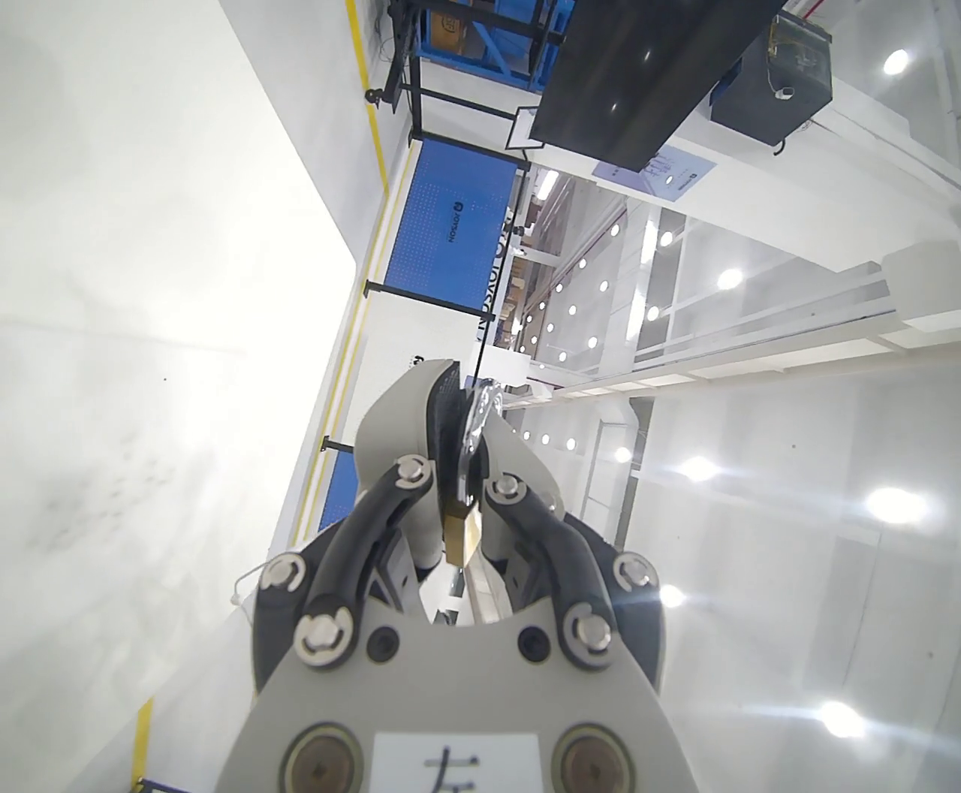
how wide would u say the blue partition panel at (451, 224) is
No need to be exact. approximately 906 millimetres
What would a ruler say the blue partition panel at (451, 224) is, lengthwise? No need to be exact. approximately 1422 millimetres
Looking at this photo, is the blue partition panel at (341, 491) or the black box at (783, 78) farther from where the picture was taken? the blue partition panel
